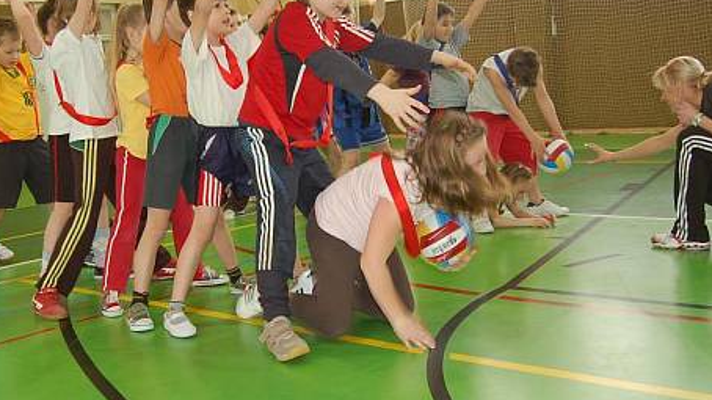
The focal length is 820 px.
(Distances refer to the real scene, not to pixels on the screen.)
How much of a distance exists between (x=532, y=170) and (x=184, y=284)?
3.06 metres

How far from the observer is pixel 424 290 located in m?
4.13

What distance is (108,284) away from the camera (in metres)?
4.09

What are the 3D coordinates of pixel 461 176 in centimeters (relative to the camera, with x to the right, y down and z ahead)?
(38, -8, 299)

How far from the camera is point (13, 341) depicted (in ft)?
12.2

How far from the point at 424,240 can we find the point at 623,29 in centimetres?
935

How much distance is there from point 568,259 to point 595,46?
794cm

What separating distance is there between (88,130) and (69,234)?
53 centimetres

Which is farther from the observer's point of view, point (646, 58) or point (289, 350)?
point (646, 58)

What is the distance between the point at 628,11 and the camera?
37.5 ft

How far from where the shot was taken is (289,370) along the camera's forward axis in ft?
10.2

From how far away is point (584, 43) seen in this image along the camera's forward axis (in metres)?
11.8

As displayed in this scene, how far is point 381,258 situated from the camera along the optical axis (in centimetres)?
309

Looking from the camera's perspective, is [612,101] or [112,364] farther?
[612,101]

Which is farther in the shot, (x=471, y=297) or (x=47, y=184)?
(x=47, y=184)

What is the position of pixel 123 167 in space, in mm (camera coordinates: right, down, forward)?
(-1171, -165, 4087)

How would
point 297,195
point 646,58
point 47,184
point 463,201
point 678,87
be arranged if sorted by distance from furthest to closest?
point 646,58
point 47,184
point 678,87
point 297,195
point 463,201

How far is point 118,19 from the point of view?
4.11m

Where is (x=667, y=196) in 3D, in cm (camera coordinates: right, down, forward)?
(228, -3, 619)

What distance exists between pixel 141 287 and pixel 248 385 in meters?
1.16

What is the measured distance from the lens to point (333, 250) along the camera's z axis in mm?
3381

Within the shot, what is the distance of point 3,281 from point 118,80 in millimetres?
1720

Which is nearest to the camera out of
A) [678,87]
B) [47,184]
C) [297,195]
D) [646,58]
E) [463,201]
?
[463,201]
